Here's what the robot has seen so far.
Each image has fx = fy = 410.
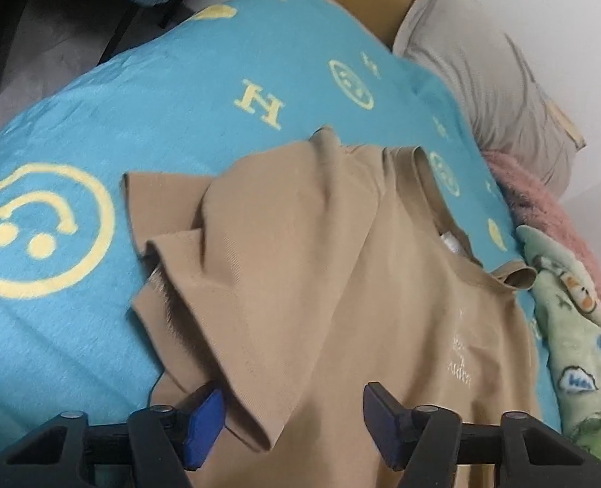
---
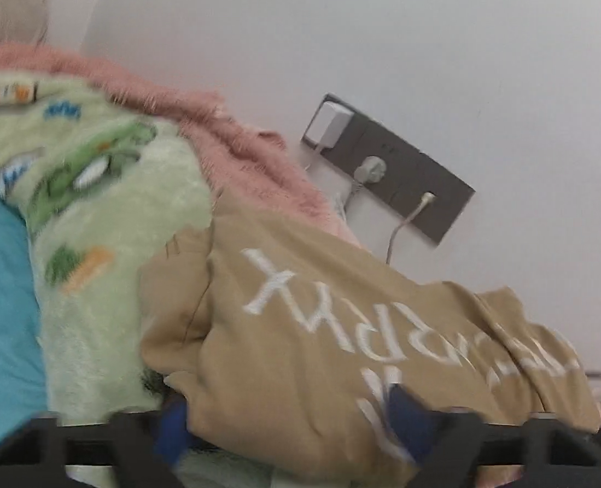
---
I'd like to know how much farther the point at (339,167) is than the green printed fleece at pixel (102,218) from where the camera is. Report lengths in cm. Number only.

26.6

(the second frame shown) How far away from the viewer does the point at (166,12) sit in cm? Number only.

77.0

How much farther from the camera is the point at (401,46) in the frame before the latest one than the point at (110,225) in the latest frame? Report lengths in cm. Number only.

49.9

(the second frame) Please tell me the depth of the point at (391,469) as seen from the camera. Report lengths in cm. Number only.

13.1

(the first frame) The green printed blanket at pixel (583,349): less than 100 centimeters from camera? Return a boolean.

True

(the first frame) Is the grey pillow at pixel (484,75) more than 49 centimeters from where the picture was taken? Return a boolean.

True

